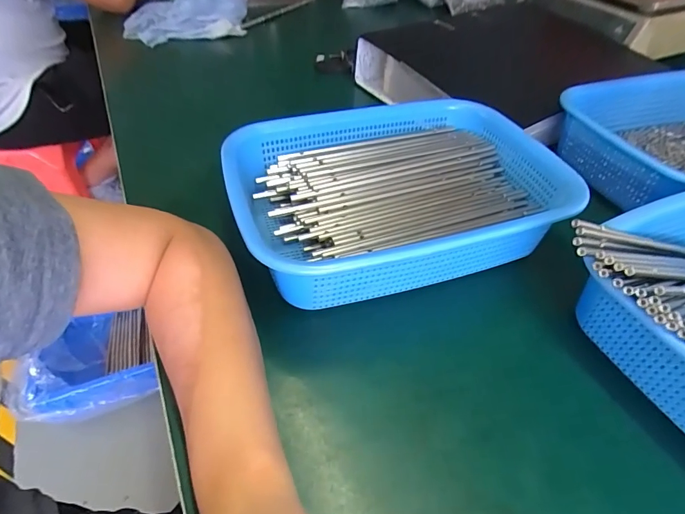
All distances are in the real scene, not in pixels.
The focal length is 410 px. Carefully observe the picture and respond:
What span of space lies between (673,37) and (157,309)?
0.810m

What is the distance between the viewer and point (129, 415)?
3.169 ft

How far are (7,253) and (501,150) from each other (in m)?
0.411

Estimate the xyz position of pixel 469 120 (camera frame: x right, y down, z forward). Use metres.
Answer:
(0.137, -0.146, 0.444)

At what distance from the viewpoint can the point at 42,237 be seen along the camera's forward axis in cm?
20.3

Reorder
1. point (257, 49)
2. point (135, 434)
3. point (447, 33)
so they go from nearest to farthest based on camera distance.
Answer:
point (447, 33) → point (257, 49) → point (135, 434)

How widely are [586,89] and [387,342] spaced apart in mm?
384

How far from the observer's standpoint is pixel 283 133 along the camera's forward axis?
0.402 m

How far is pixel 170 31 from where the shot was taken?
681 millimetres

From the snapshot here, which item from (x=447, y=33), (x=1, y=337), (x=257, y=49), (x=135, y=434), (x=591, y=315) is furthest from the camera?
(x=135, y=434)

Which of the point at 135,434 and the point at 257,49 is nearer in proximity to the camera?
the point at 257,49

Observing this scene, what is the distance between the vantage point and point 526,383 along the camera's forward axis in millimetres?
303

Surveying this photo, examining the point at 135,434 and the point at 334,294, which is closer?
the point at 334,294

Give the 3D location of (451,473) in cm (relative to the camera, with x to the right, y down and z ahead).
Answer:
(6.8, 13.4, 25.7)

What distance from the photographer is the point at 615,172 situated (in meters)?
0.425

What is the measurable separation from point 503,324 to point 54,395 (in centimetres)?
94.8

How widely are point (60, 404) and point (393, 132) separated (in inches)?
35.79

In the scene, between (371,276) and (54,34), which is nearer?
(371,276)

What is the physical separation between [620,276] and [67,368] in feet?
3.802

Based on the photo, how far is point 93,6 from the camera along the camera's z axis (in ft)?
2.285

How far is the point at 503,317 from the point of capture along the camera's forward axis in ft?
1.152

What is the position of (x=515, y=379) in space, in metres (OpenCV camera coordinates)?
(0.128, 0.091, 0.306)

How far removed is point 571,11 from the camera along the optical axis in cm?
64.1
